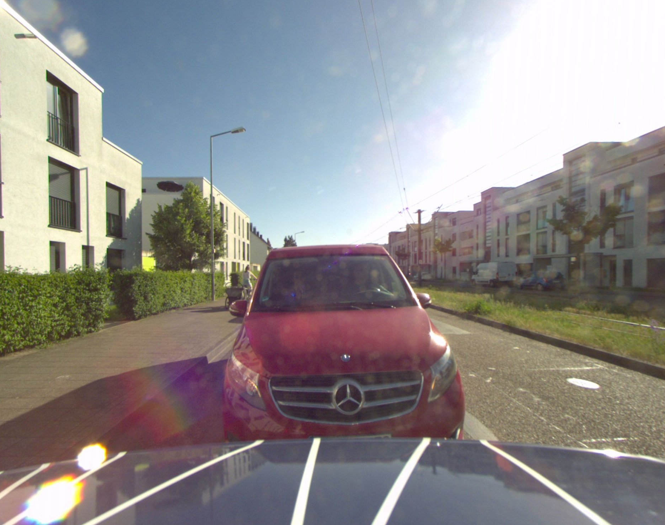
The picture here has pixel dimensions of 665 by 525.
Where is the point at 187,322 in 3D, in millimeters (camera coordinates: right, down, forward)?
(-4573, 1901, 9891)

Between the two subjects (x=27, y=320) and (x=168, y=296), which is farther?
(x=168, y=296)

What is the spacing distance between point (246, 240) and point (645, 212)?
3849 centimetres

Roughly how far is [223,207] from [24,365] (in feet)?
92.6

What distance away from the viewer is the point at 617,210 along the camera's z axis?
904 inches

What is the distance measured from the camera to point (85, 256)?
12.4m

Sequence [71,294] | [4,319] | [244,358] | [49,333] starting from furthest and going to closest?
[71,294]
[49,333]
[4,319]
[244,358]

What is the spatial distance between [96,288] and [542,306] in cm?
1599

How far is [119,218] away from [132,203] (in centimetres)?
111

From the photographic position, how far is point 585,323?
33.6ft

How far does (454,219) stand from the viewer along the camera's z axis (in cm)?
6264

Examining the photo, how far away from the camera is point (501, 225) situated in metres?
44.8

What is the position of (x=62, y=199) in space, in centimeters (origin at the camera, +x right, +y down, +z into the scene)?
(-976, -227, 1133)

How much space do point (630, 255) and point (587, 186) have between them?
298 inches

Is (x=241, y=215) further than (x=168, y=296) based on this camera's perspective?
Yes

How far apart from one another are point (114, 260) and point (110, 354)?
1018cm

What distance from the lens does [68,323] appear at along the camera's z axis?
6606mm

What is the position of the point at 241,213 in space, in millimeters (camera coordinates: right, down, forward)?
(-11268, -5881, 39562)

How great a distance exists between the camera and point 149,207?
22477mm

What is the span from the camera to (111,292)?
9.02 m

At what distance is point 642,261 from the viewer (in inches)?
1034

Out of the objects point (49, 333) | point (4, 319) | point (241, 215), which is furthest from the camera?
point (241, 215)
